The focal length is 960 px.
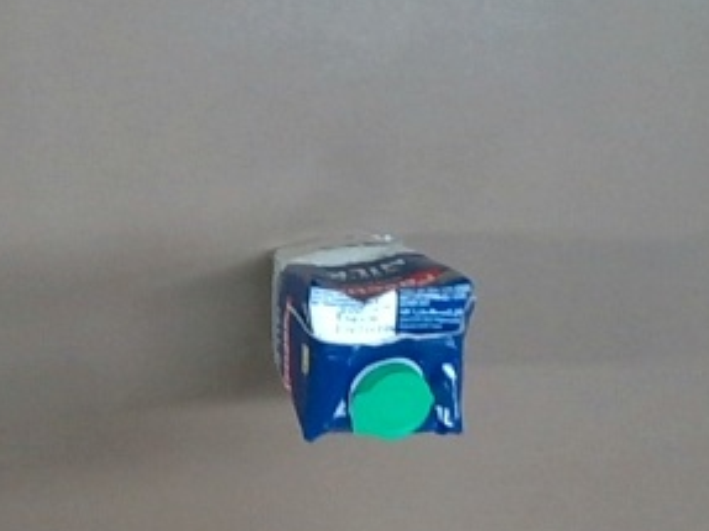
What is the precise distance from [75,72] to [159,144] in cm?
6.2

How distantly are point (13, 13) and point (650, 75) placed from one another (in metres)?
0.36

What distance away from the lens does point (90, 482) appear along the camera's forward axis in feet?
1.92

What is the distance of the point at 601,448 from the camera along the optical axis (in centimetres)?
61.1

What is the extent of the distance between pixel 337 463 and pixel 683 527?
8.97 inches

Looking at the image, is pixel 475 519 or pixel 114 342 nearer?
pixel 114 342

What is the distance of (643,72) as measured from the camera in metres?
0.57

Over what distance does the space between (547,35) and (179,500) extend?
354mm

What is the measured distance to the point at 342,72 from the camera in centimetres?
55.7

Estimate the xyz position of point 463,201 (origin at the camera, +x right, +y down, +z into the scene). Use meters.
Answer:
(0.062, -0.036, 0.576)

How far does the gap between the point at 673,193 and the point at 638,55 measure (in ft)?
0.27

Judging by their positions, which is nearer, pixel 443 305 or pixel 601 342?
pixel 443 305

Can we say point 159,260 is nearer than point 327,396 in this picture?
No

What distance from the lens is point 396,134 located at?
56.5cm

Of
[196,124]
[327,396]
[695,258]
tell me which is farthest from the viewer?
[695,258]

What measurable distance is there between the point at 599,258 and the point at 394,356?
257 mm

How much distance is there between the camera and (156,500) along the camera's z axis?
0.59m

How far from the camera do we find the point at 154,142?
553 millimetres

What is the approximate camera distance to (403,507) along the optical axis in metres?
0.61

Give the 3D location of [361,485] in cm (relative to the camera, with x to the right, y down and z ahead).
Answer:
(0.4, 14.0, 60.1)

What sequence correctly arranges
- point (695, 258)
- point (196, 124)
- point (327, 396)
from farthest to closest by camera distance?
1. point (695, 258)
2. point (196, 124)
3. point (327, 396)

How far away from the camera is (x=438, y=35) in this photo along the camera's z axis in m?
0.56

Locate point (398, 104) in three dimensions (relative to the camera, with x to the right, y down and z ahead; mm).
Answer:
(24, -91, 563)
